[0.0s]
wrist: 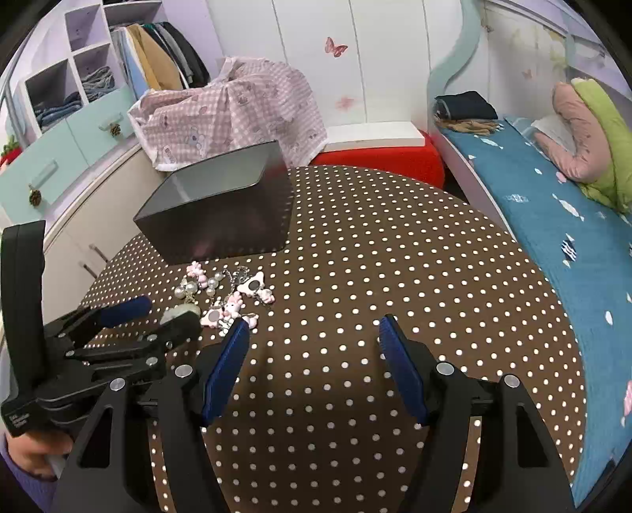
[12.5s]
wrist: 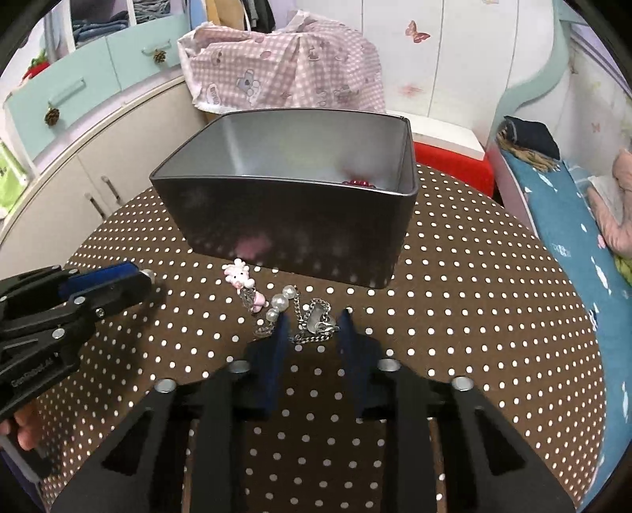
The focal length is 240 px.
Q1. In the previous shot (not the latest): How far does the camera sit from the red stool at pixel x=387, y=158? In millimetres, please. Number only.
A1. 1096

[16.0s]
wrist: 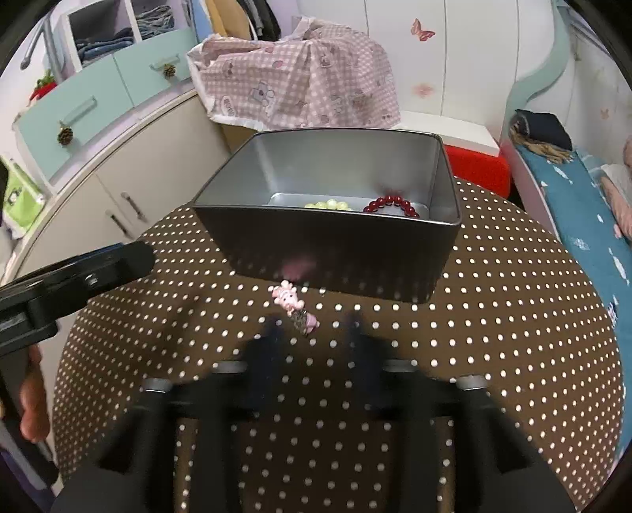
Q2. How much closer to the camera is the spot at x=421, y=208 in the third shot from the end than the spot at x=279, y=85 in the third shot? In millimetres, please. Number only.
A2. 333

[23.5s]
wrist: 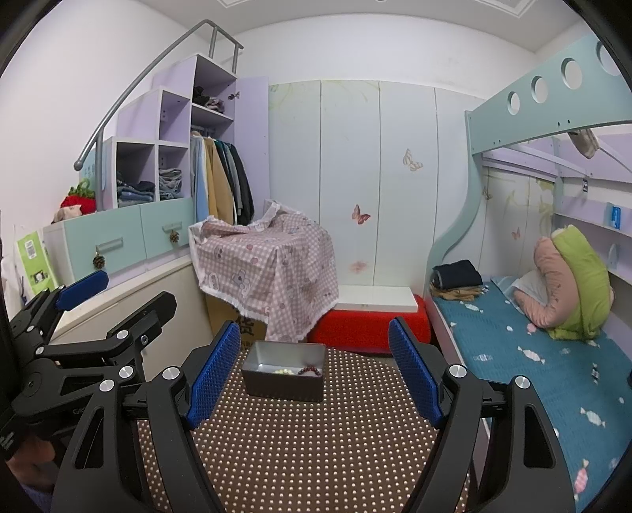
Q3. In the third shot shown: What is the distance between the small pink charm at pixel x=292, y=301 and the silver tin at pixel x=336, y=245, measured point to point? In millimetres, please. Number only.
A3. 52

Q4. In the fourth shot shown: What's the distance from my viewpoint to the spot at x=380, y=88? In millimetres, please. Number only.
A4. 1317

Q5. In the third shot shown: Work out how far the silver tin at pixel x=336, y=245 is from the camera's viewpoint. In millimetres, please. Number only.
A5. 119

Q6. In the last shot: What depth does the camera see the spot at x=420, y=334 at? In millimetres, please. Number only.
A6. 1382

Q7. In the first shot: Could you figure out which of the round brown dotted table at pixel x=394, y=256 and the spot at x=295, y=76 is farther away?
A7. spot at x=295, y=76

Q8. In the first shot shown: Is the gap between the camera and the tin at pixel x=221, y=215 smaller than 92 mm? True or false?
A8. false

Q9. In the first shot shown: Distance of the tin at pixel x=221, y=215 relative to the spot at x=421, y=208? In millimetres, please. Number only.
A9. 183

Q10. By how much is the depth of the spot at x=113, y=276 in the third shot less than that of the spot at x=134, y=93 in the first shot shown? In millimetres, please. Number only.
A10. 577

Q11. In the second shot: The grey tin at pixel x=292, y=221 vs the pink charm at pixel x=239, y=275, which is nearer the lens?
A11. grey tin

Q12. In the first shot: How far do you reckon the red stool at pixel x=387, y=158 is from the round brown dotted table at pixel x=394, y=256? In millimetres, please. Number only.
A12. 1093

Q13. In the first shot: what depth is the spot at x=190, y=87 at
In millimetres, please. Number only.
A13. 931

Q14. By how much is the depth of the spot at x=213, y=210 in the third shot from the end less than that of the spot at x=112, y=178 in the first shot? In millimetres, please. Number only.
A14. 490

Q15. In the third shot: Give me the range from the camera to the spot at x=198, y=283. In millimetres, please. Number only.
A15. 181

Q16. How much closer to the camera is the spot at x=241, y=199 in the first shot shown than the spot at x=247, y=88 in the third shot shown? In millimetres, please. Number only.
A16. 429

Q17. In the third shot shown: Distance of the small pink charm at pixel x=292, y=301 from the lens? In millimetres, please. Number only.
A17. 152

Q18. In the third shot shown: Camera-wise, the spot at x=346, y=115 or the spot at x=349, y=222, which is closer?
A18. spot at x=349, y=222

